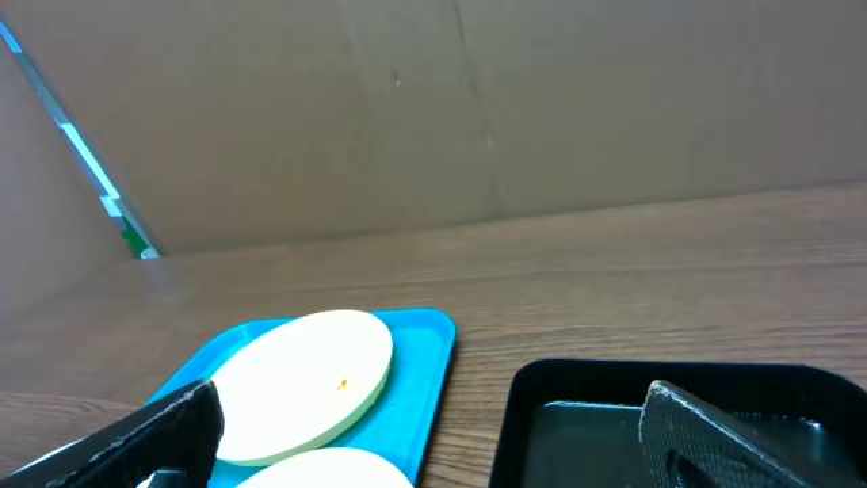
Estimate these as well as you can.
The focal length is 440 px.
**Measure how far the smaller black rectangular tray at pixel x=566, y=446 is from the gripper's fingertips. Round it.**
23cm

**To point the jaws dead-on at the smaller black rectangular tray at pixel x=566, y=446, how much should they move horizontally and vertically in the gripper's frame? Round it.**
9cm to the right, 16cm down

